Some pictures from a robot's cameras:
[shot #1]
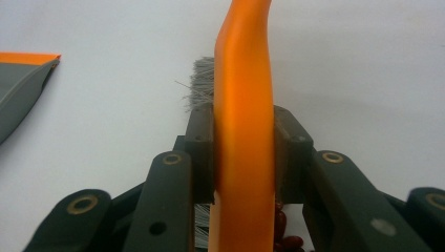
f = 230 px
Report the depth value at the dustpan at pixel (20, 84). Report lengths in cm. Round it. The dustpan at pixel (20, 84) has a depth from the camera of 19 cm.
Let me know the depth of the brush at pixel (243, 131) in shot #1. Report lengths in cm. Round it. The image puts the brush at pixel (243, 131) in shot #1 at a depth of 8 cm.
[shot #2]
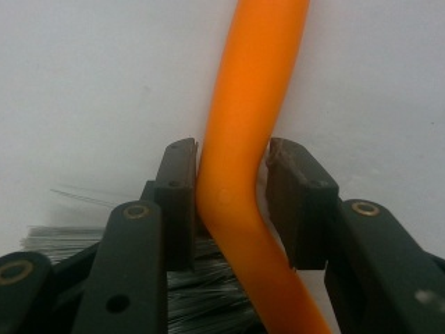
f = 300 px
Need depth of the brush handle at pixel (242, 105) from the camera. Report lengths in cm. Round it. Seen from the camera, the brush handle at pixel (242, 105) lies at a depth of 10 cm.
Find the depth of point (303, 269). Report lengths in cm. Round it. Measured from the camera, point (303, 269) is 8 cm away.
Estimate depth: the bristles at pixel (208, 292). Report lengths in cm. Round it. By my estimate, the bristles at pixel (208, 292) are 10 cm from the camera.
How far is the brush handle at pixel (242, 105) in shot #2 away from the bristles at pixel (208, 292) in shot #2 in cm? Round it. In the real scene, the brush handle at pixel (242, 105) in shot #2 and the bristles at pixel (208, 292) in shot #2 are separated by 6 cm, point to point.
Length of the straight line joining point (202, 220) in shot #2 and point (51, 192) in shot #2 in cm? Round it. The estimated distance from point (51, 192) in shot #2 to point (202, 220) in shot #2 is 6 cm.
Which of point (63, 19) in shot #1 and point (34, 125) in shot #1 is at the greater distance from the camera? When point (63, 19) in shot #1 and point (34, 125) in shot #1 are compared by camera distance, the farther is point (63, 19) in shot #1.
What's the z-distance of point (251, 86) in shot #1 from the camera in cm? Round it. Point (251, 86) in shot #1 is at a depth of 8 cm.
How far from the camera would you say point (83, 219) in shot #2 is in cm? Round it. Point (83, 219) in shot #2 is at a depth of 11 cm.
